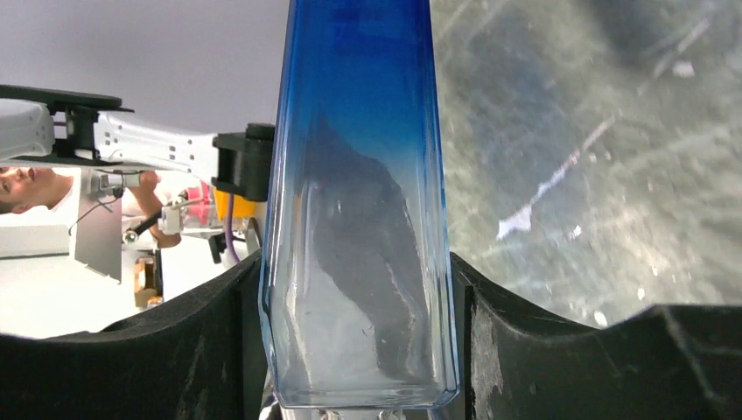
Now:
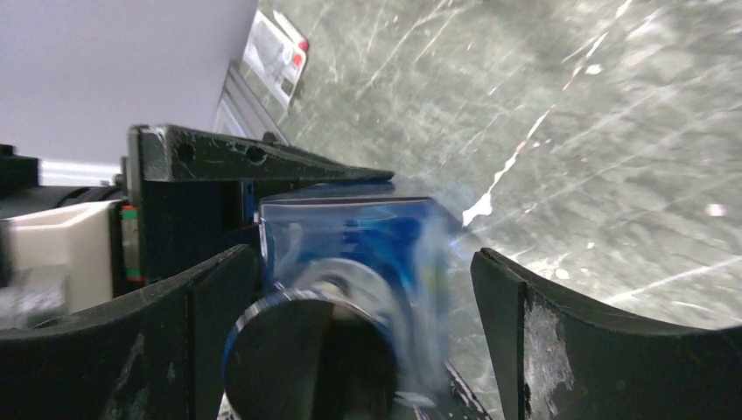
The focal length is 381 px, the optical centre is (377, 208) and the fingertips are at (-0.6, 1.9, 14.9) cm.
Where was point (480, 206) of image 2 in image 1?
[519, 219]
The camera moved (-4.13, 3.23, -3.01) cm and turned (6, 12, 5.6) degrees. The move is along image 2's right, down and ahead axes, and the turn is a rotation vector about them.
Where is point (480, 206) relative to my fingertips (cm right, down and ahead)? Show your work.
In image 1: (519, 219)
Lens distortion: small
Without the rotation = (519, 219) rotated by (-6, -12, -5.6) degrees = (436, 248)
Disparity in x = 436 − 480 = -44 px
Pixels from centre = 436 − 377 = 59 px
Depth = (focal length × move right − pixels from centre × move ahead) / disparity = (381 × (-4.13) − 59 × (-3.01)) / (-44) = (-1573.53 − (-177.59)) / (-44) = -1395.94 / (-44) = 31.7 cm
Right of the camera = (x − centre x) × depth / focal length = (480 − 377) × 31.7 / 381 = 8.6 cm
Down from the camera = (y − centre y) × depth / focal length = (206 − 208) × 31.7 / 381 = -0.2 cm
From the fingertips = (right, down, depth) − fingertips = (8.6, -0.2, 31.7) − (-0.6, 1.9, 14.9) = (9.2, -2.1, 16.8) cm
Would the fingertips close on that exact spot? no
